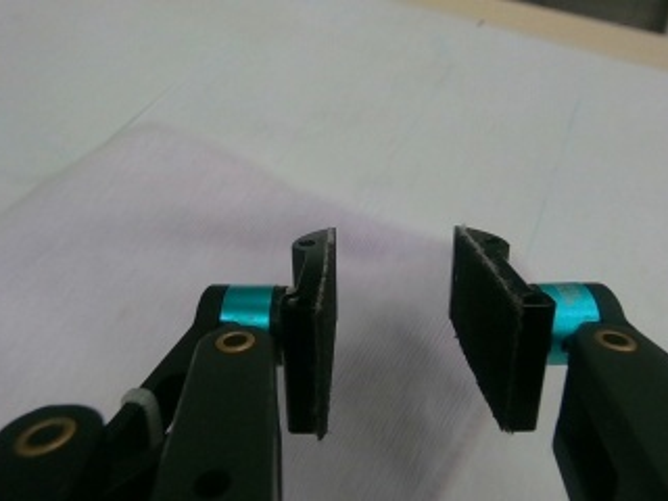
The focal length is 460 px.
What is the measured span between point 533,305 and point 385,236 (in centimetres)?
12.0

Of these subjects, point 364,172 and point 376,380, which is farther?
point 364,172

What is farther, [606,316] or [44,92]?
[44,92]

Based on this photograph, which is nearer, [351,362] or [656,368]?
[656,368]

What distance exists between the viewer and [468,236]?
3.91 inches

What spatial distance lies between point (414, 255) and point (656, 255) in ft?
0.326

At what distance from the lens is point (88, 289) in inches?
7.16

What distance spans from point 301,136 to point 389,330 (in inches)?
4.36

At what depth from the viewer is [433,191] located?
20.4 cm

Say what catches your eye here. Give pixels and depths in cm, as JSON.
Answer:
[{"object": "towel", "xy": [115, 261], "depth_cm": 18.8}]

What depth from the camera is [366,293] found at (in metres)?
0.176

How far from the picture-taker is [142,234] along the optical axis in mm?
196

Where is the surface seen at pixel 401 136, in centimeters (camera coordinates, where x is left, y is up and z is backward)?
(-3.4, 5.6, -22.4)

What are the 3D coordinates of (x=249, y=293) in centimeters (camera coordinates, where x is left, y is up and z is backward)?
(1.5, -0.8, -8.3)

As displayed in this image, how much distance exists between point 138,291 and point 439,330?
0.117 meters

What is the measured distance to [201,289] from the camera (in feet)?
0.590

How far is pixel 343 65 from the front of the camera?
0.846ft

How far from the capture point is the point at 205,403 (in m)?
0.056
